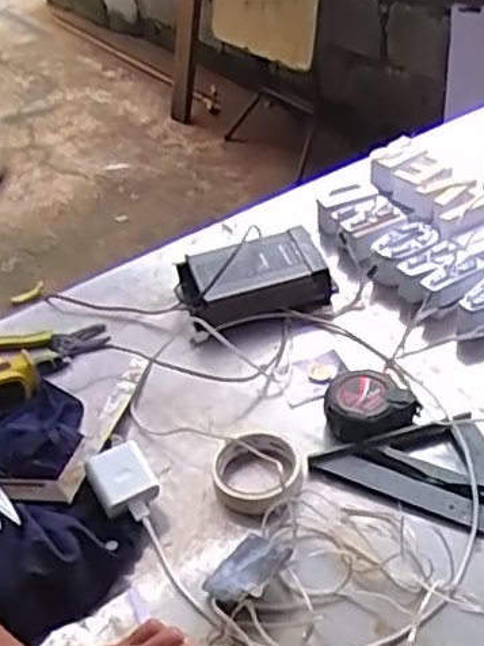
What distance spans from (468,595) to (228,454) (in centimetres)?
27.5

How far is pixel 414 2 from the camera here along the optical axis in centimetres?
260.4

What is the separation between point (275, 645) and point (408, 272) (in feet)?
1.675

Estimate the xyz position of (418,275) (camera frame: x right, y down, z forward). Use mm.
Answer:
(217, -58, 959)

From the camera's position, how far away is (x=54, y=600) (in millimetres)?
686

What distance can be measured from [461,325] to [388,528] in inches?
11.45

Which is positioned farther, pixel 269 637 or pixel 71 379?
pixel 71 379

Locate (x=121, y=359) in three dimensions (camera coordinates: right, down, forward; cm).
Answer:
(-14.7, 4.5, 96.2)

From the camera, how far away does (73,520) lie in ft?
2.413

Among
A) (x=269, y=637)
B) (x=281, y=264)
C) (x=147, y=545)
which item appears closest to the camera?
(x=269, y=637)

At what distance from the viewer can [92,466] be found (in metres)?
0.770

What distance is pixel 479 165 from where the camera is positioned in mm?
1174

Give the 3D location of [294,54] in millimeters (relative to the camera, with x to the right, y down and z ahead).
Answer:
(189, -951, 2825)

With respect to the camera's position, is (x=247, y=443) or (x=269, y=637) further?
(x=247, y=443)

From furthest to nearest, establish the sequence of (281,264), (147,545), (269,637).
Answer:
1. (281,264)
2. (147,545)
3. (269,637)

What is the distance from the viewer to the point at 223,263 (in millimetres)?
1035

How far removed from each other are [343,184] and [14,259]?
75.57 inches

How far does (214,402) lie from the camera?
86.1cm

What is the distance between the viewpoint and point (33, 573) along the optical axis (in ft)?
2.269

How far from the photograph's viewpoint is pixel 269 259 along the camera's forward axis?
3.361ft

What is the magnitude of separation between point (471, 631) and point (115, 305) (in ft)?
2.034

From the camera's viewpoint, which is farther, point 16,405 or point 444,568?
point 16,405

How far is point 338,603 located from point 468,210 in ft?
2.011
